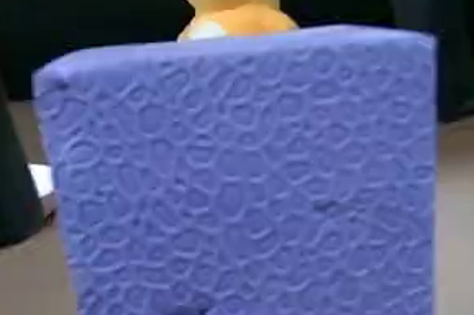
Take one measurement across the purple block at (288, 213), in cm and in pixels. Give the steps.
Actual span: about 5.7 cm
Edge pixels: (65, 243), (434, 194)
Span in pixels = sqrt((434 - 65)^2 + (243 - 194)^2) = 372 px
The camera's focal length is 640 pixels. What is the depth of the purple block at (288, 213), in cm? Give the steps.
Distance from the camera = focal length * actual span / span in pixels = 640 * 5.7 / 372 = 9.8 cm
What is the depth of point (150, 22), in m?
1.211
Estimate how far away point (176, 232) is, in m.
0.096
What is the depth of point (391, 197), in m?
0.100
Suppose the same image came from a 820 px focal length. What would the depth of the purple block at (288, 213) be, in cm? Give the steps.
Distance from the camera = focal length * actual span / span in pixels = 820 * 5.7 / 372 = 12.6 cm
